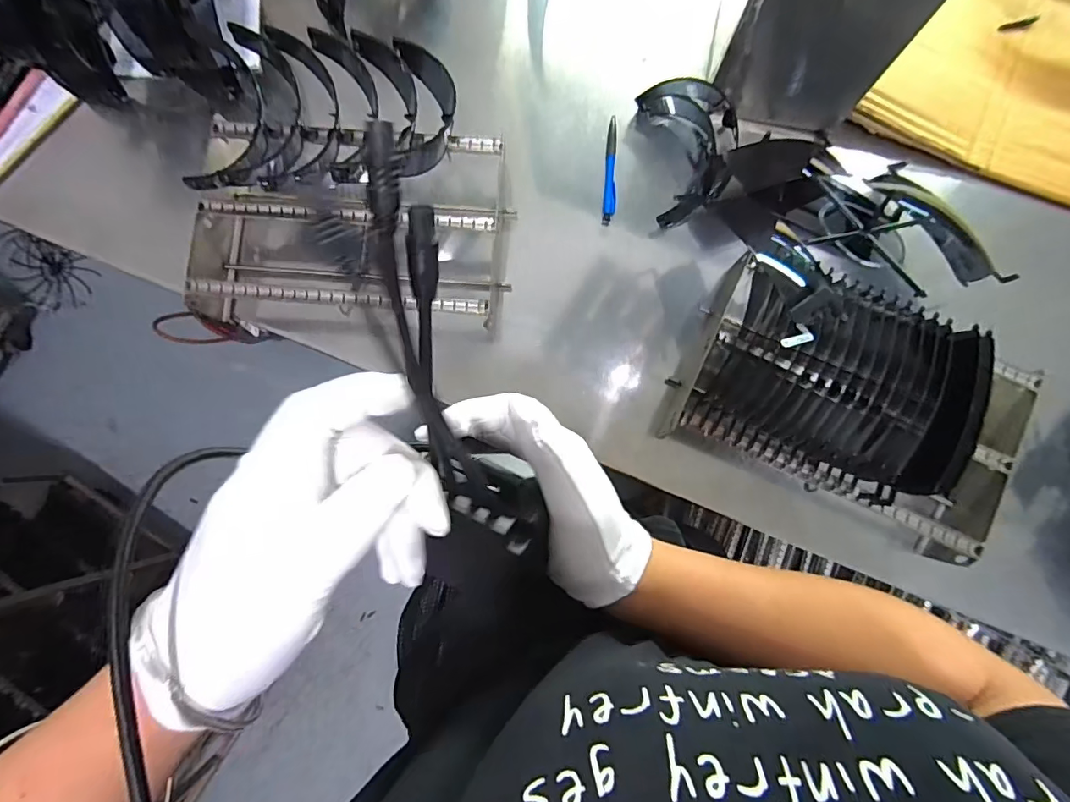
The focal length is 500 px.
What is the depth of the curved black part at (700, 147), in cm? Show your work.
Edges: (679, 77), (678, 224)
Actual size across the view ≈ 16.3 cm
Apparent size = √((679 − 678)² + (224 − 77)²) = 147 px
Distance from the camera = focal length × actual size ÷ apparent size = 500 × 16.3 ÷ 147 = 55.4 cm
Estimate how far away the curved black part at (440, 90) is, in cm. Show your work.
Edges: (405, 40), (413, 177)
Actual size across the view ≈ 13.9 cm
Apparent size = √((413 − 405)² + (177 − 40)²) = 137 px
Distance from the camera = focal length × actual size ÷ apparent size = 500 × 13.9 ÷ 137 = 50.7 cm
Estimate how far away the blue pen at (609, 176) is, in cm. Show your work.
Edges: (610, 119), (609, 223)
Actual size across the view ≈ 11.9 cm
Apparent size = √((610 − 609)² + (223 − 119)²) = 104 px
Distance from the camera = focal length × actual size ÷ apparent size = 500 × 11.9 ÷ 104 = 57.2 cm
